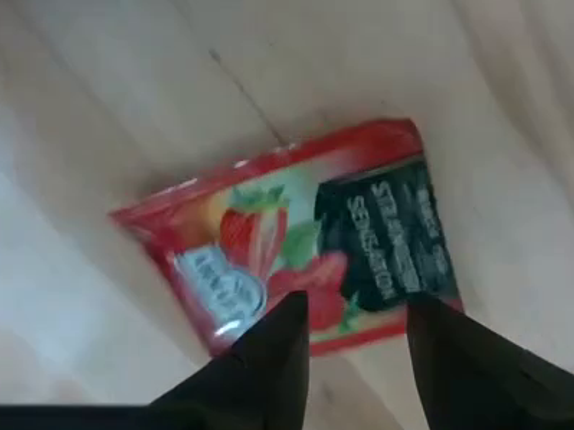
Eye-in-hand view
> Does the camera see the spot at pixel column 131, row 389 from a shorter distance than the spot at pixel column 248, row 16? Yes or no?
no
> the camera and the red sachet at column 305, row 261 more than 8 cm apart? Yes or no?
yes
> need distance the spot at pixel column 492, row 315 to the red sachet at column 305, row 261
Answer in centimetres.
It's about 5.6 cm.
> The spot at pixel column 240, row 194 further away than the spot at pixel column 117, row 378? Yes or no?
no
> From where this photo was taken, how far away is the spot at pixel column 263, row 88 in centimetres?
10.5 cm from the camera.
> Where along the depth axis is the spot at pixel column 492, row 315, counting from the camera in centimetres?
12.7 cm.
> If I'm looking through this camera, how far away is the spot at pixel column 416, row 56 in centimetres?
Roughly 9.8 cm.
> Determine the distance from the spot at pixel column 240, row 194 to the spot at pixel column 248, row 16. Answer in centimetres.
approx 3.9 cm
